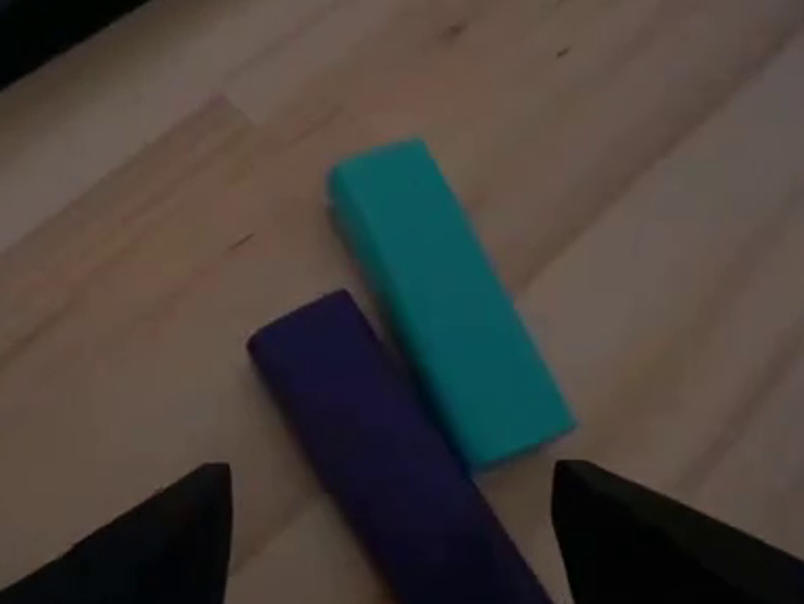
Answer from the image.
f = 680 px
> What move in the gripper's own frame would carry the fingertips to the cyan block located at x=447, y=306?
A: right 13 mm; down 22 mm; forward 37 mm
B: right 13 mm; up 22 mm; forward 37 mm
B
> Distance between end-effector fingertips and the purple block located at x=393, y=483 (millimetres)?
14 mm.
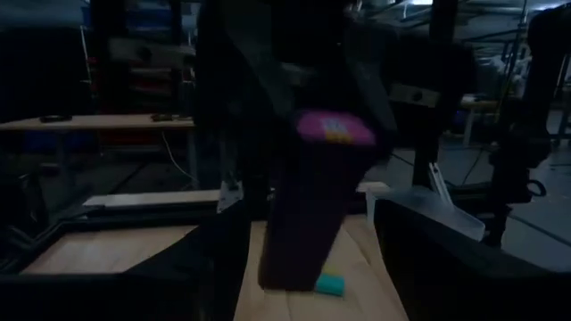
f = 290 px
> What move in the gripper's own frame would carry the fingertips to the purple block located at x=312, y=205 (millimetres)?
Left 2 mm; up 13 mm; back 19 mm.
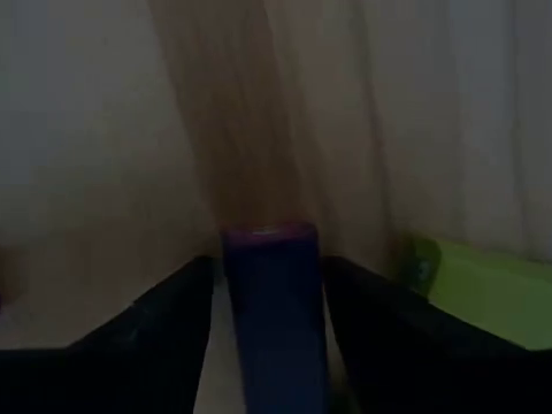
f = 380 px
> What move in the gripper's own frame would carry the fingertips to the lime block located at x=507, y=301?
A: left 61 mm; down 1 mm; back 13 mm
B: right 61 mm; down 1 mm; back 13 mm
B
